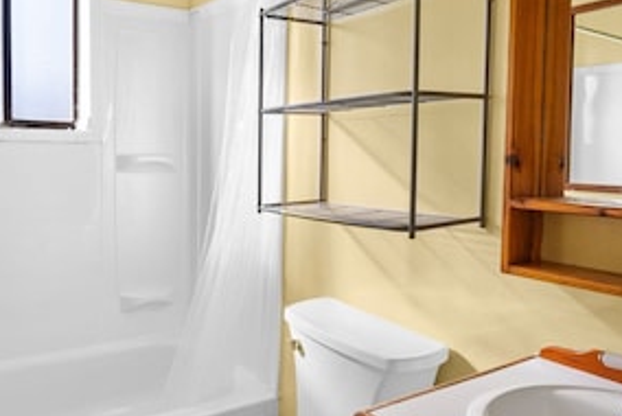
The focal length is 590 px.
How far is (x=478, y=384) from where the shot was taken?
3.80ft

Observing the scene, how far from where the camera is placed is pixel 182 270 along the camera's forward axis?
109 inches

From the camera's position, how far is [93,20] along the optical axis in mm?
2402

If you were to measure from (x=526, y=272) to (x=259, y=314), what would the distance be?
106cm

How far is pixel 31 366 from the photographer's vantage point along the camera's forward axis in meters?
2.37

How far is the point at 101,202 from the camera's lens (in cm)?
251

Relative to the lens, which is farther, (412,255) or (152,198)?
(152,198)

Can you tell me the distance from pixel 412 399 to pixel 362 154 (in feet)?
2.90

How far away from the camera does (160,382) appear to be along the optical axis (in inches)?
104

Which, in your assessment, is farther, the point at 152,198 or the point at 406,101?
the point at 152,198

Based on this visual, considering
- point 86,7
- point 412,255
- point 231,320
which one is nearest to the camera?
point 412,255

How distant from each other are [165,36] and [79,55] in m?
0.39

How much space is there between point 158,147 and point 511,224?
1792 mm

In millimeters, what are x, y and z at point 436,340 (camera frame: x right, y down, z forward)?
(311, 333, 1549)

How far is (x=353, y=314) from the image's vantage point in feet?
5.68

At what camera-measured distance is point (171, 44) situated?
262 centimetres

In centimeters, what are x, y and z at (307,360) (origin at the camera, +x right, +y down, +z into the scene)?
(-2, 41, 162)

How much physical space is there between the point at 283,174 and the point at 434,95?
0.81 meters

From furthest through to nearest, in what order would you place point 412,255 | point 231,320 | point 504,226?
point 231,320 → point 412,255 → point 504,226

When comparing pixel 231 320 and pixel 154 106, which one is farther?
pixel 154 106

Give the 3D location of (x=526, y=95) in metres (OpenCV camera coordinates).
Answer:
(0.45, -0.24, 1.28)

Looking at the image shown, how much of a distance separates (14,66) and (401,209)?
1.79 meters

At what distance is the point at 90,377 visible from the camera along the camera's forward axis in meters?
2.50
